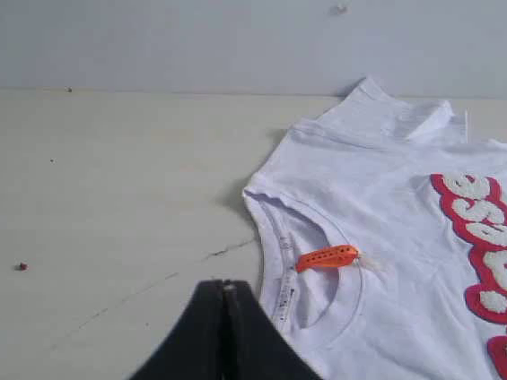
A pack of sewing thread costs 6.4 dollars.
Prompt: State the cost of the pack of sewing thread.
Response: 6.4 dollars

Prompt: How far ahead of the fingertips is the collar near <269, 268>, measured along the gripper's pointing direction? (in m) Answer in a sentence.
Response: The fingertips would draw even with the collar near <269, 268> after a forward move of 0.220 m.

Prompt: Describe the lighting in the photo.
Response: Bright and fairly even

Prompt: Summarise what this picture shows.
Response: A white cloth item with red and white patches lies on a pale tabletop with a small orange-red object on it, and a dark gripper reaches in from the bottom.

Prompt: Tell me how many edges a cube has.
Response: A cube has 12 edges.

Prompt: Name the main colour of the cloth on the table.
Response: The cloth is mainly white.

